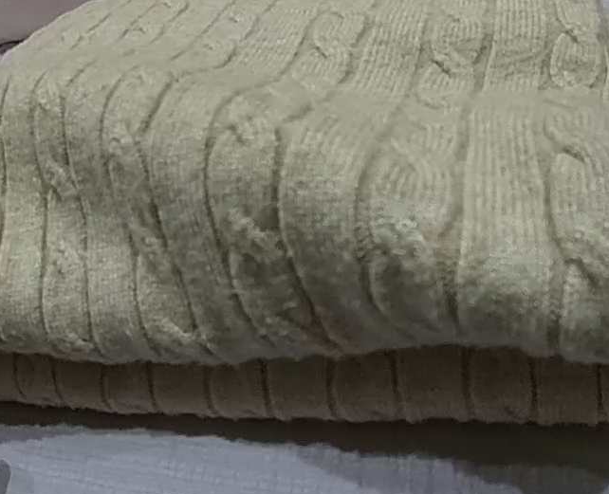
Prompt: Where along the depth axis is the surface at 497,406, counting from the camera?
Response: 0.107 meters

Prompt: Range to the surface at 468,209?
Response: 0.088 meters

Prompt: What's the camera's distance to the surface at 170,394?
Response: 0.130 meters

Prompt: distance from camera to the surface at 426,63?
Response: 0.135 meters

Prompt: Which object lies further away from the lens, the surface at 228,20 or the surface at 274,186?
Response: the surface at 228,20

